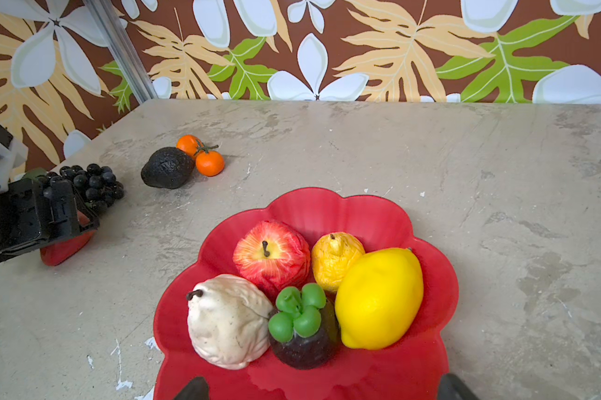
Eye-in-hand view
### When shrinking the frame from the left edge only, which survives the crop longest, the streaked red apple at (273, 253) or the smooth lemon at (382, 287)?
the smooth lemon

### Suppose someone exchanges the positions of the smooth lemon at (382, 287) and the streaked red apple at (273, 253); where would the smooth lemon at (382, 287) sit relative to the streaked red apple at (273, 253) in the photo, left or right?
left

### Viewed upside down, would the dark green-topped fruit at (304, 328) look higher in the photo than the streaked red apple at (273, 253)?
yes

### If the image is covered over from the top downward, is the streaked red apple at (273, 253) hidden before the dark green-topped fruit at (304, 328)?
yes

